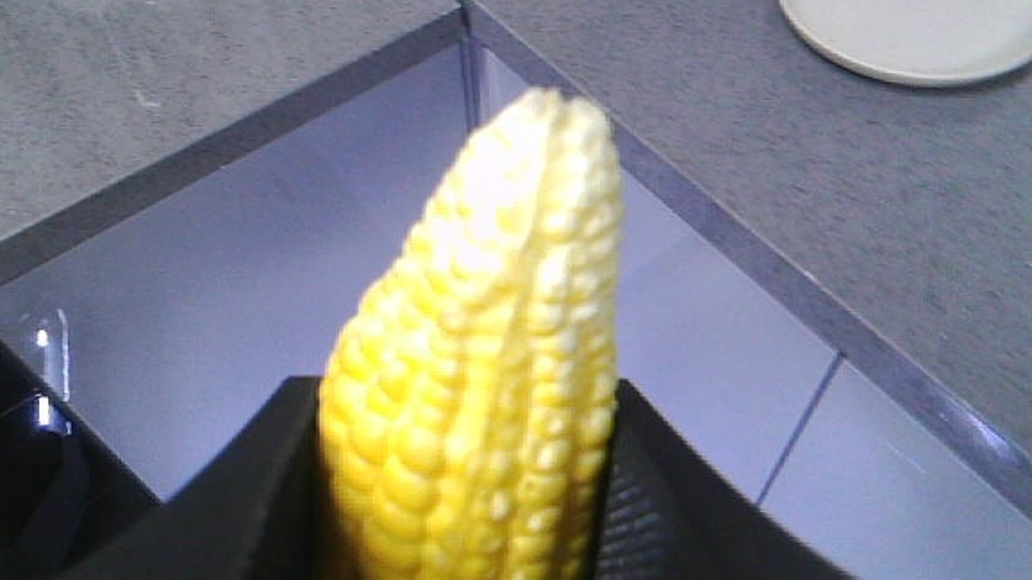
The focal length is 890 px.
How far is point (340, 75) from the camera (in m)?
0.702
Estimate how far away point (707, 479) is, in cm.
9.4
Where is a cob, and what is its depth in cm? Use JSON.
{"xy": [466, 397], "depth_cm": 9.7}
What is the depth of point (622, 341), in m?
0.823
